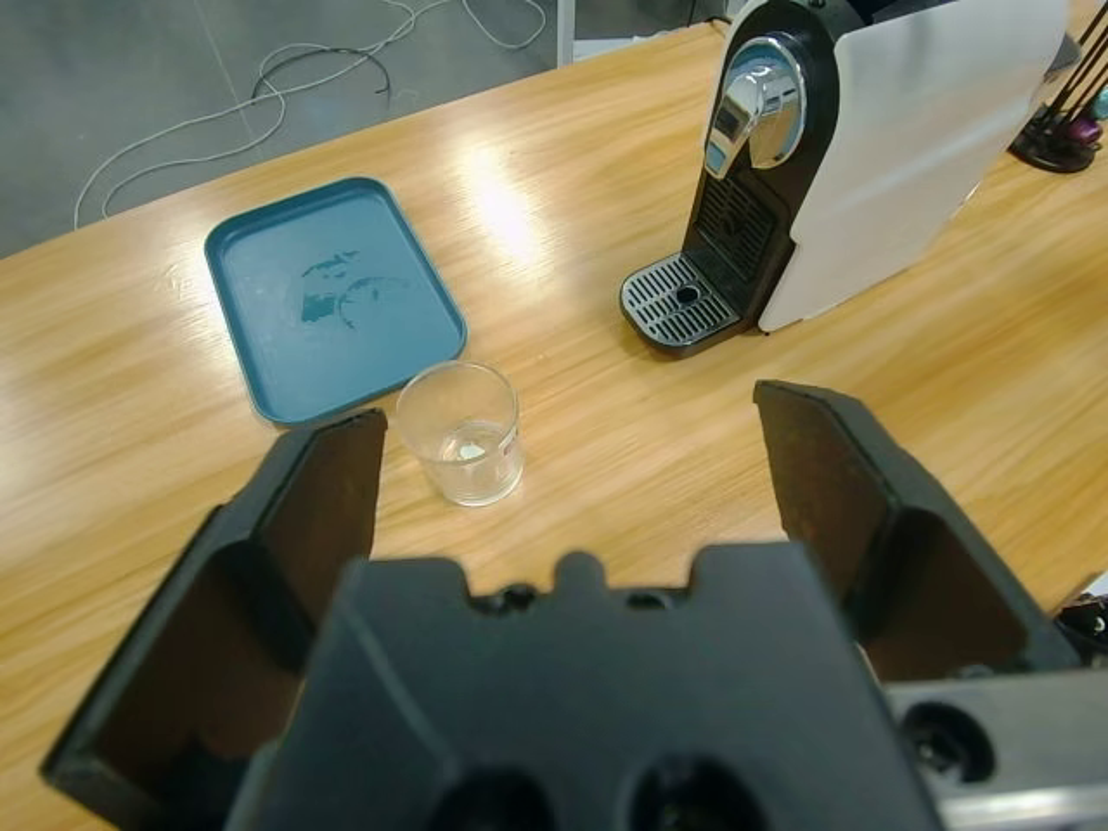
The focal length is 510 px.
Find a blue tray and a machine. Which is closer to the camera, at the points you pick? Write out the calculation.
Blue tray: at (336, 303), depth ≈ 43.9 cm
Machine: at (863, 113), depth ≈ 26.3 cm
Depths: 26.3 < 43.9
Closer: machine
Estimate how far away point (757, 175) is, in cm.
32.4
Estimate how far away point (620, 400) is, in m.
0.404
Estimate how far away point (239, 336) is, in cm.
41.7
